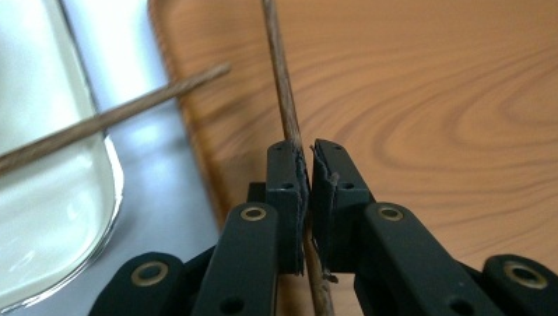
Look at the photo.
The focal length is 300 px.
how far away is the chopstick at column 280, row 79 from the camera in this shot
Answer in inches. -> about 5.1 inches
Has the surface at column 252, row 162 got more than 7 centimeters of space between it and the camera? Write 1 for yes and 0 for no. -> 1
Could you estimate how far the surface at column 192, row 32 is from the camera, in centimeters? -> about 14.4 centimeters
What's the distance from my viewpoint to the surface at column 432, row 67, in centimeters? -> about 17.8 centimeters
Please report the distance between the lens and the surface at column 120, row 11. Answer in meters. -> about 0.142 meters
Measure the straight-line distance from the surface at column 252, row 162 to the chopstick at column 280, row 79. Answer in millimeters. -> about 37 millimeters
